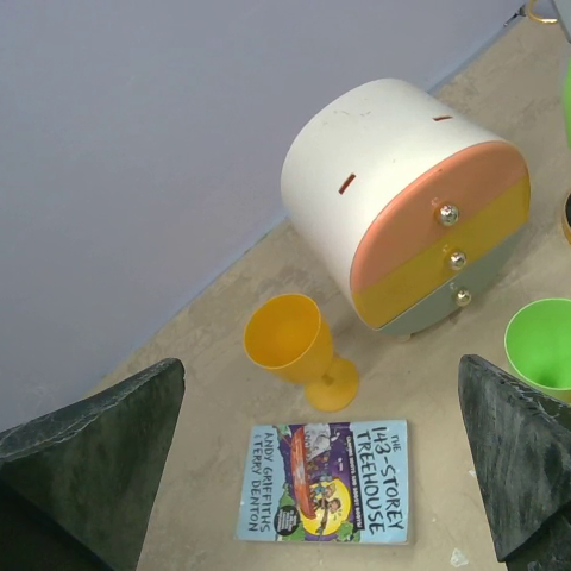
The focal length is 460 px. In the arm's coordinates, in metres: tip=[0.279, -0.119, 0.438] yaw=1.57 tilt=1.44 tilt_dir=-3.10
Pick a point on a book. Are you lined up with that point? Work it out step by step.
Book: at (330, 481)
Where the gripper would land, going straight down: (452, 529)
Offset right in the image ≈ -0.128 m
Offset up in the image ≈ 0.053 m
Image right, in the arm's axes = (cos(yaw), sin(yaw)) = (cos(1.57), sin(1.57)) = (0.001, 1.000)
Image up, in the arm's axes = (-sin(yaw), cos(yaw)) = (-1.000, 0.001)
Move = offset right · image right + offset up · image up = -0.128 · (0.001, 1.000) + 0.053 · (-1.000, 0.001) = (-0.053, -0.128) m
Target = tip + move = (0.279, -0.119) + (-0.053, -0.128) = (0.226, -0.247) m
Distance to move = √((-0.053)² + (-0.128)²) = 0.139 m
Lined up (within 0.02 m)? 0.139 ≥ 0.02, so no
